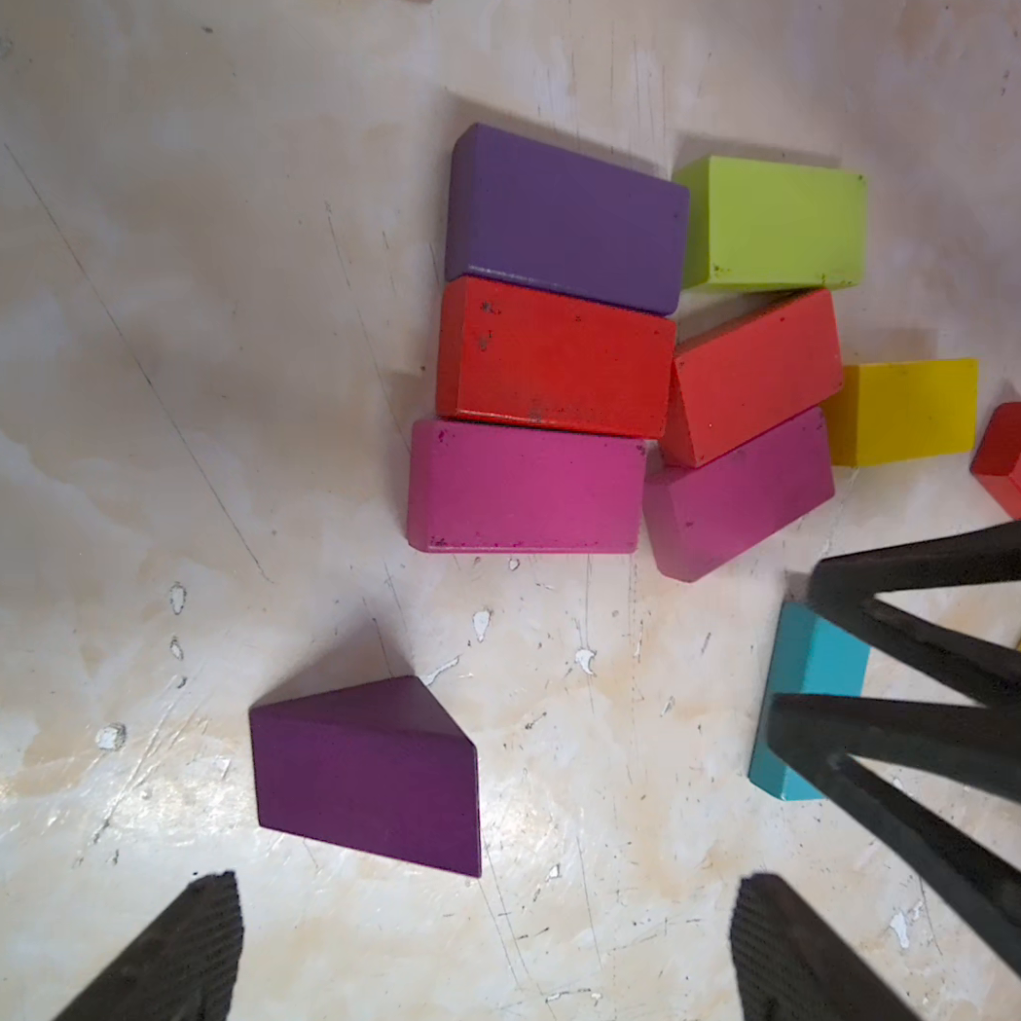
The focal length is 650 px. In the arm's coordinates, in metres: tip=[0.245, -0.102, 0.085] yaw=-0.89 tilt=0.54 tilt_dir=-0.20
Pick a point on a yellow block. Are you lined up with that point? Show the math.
Yellow block: at (902, 411)
Spot straight below the gripper: (380, 770)
Offset right in the image: about 0.179 m
Offset up in the image: about 0.075 m
Image right, in the arm's axes = (cos(yaw), sin(yaw)) = (cos(-0.89), sin(-0.89)) = (0.629, -0.777)
Image up, in the arm's axes = (-sin(yaw), cos(yaw)) = (0.777, 0.629)
Move = offset right * image right + offset up * image up = 0.179 * (0.629, -0.777) + 0.075 * (0.777, 0.629) = (0.171, -0.092) m
Target = tip + move = (0.245, -0.102) + (0.171, -0.092) = (0.416, -0.194) m
Length of the move = sqrt(0.171^2 + (-0.092)^2) = 0.194 m
Lined up (within 0.02 m)? 0.194 >= 0.02, so no
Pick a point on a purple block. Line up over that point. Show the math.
Purple block: at (565, 224)
Spot straight below the gripper: (380, 770)
Offset right in the image: about 0.050 m
Offset up in the image: about 0.113 m
Image right, in the arm's axes = (cos(yaw), sin(yaw)) = (cos(-0.89), sin(-0.89)) = (0.629, -0.777)
Image up, in the arm's axes = (-sin(yaw), cos(yaw)) = (0.777, 0.629)
Move = offset right * image right + offset up * image up = 0.050 * (0.629, -0.777) + 0.113 * (0.777, 0.629) = (0.119, 0.032) m
Target = tip + move = (0.245, -0.102) + (0.119, 0.032) = (0.364, -0.070) m
Length of the move = sqrt(0.119^2 + 0.032^2) = 0.123 m
Lined up before the move (within 0.02 m)? 0.123 >= 0.02, so no
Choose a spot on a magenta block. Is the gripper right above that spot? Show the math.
Magenta block: at (727, 504)
Spot straight below the gripper: (380, 770)
Offset right in the image: about 0.106 m
Offset up in the image: about 0.049 m
Image right, in the arm's axes = (cos(yaw), sin(yaw)) = (cos(-0.89), sin(-0.89)) = (0.629, -0.777)
Image up, in the arm's axes = (-sin(yaw), cos(yaw)) = (0.777, 0.629)
Move = offset right * image right + offset up * image up = 0.106 * (0.629, -0.777) + 0.049 * (0.777, 0.629) = (0.105, -0.052) m
Target = tip + move = (0.245, -0.102) + (0.105, -0.052) = (0.350, -0.154) m
Length of the move = sqrt(0.105^2 + (-0.052)^2) = 0.117 m
Lined up (within 0.02 m)? 0.117 >= 0.02, so no
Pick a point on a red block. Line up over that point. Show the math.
Red block: at (552, 362)
Spot straight below the gripper: (380, 770)
Offset right in the image: about 0.048 m
Offset up in the image: about 0.083 m
Image right, in the arm's axes = (cos(yaw), sin(yaw)) = (cos(-0.89), sin(-0.89)) = (0.629, -0.777)
Image up, in the arm's axes = (-sin(yaw), cos(yaw)) = (0.777, 0.629)
Move = offset right * image right + offset up * image up = 0.048 * (0.629, -0.777) + 0.083 * (0.777, 0.629) = (0.095, 0.015) m
Target = tip + move = (0.245, -0.102) + (0.095, 0.015) = (0.340, -0.087) m
Length of the move = sqrt(0.095^2 + 0.015^2) = 0.096 m
Lined up before the move (within 0.02 m)? 0.096 >= 0.02, so no
